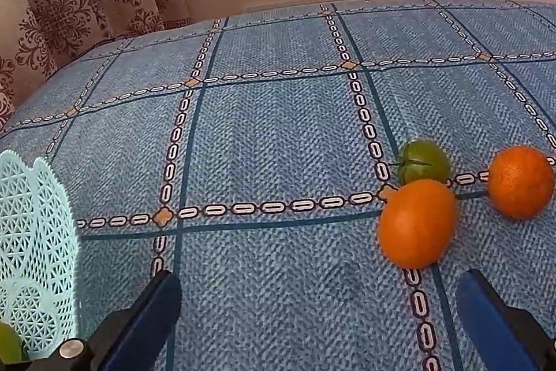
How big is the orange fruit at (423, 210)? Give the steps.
Physical size ≈ 4.3 cm
Opposite edges: (398, 266), (437, 181)
Apparent size = √((437 - 398)² + (266 - 181)²) = 94 px
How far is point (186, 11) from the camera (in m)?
0.98
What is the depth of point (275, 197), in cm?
19.4
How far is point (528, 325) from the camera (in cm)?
7.4
